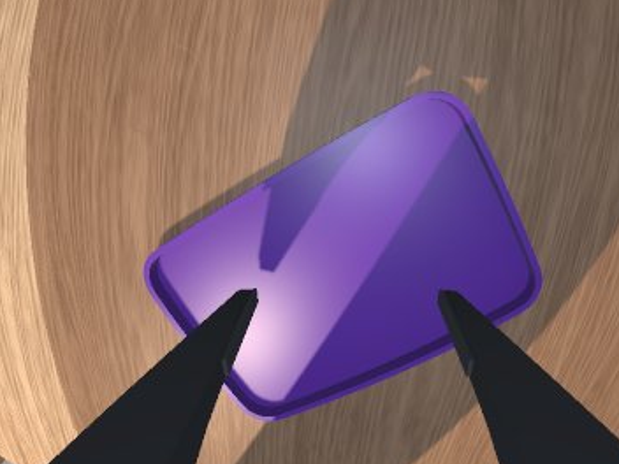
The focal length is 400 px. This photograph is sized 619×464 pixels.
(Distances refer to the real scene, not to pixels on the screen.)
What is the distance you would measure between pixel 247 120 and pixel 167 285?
7.9 centimetres

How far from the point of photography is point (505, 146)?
13.5 centimetres

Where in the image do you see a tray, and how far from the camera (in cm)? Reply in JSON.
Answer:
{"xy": [354, 257], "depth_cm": 15.3}

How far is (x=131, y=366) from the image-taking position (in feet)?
0.628

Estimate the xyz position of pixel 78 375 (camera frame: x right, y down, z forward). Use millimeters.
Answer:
(-140, 85, 202)

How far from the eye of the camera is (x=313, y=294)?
160 millimetres

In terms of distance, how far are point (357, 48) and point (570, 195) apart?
102mm

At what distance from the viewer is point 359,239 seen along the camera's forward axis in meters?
0.150

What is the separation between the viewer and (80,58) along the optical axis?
147mm

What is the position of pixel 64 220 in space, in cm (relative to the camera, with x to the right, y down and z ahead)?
(-12.1, -0.4, 17.1)

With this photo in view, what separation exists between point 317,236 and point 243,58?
73mm

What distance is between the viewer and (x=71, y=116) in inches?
6.12

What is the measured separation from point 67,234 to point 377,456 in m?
0.193

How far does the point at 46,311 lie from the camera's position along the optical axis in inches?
7.53

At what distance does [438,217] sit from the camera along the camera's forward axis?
143 millimetres
